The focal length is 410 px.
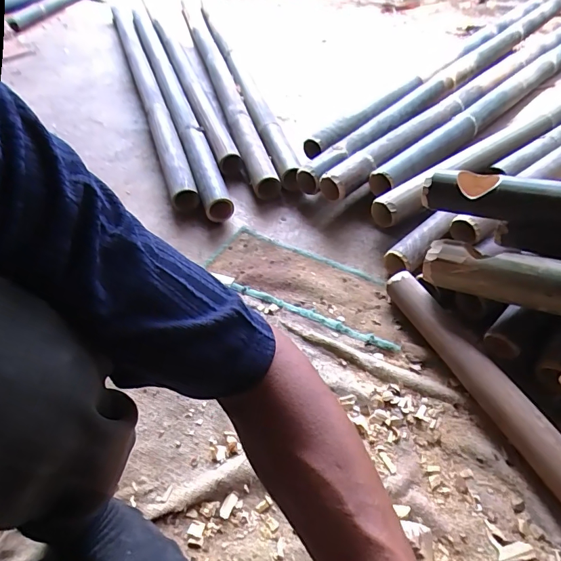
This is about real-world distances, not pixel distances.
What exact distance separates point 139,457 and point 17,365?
0.452 m

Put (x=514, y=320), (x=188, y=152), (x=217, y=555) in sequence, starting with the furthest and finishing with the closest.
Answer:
1. (x=188, y=152)
2. (x=514, y=320)
3. (x=217, y=555)

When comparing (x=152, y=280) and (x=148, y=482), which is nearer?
(x=152, y=280)

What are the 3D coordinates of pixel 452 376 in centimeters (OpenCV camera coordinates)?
(25.2, 14.0, 59.5)

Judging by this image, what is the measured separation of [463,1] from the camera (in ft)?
6.570

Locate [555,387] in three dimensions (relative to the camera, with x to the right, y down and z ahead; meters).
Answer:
(0.377, 0.147, 0.554)

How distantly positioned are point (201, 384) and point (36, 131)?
0.175m

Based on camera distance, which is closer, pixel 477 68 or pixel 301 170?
pixel 301 170

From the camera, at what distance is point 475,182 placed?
0.616 meters

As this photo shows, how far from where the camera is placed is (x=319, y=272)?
29.88 inches

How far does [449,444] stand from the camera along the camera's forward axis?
0.540 metres

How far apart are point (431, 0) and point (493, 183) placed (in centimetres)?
190.9

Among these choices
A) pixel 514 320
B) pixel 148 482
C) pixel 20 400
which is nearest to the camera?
pixel 20 400

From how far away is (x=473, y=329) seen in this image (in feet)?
2.126

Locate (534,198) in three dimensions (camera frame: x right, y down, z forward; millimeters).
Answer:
(348, -113, 551)

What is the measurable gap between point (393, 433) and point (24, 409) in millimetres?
488

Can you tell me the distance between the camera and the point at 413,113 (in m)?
0.989

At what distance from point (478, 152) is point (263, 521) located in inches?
31.30

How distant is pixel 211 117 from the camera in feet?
3.529

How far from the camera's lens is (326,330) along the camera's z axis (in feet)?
2.206

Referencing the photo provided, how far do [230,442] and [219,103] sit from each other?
0.959m

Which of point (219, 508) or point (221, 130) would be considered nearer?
point (219, 508)

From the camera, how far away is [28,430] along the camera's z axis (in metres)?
0.182
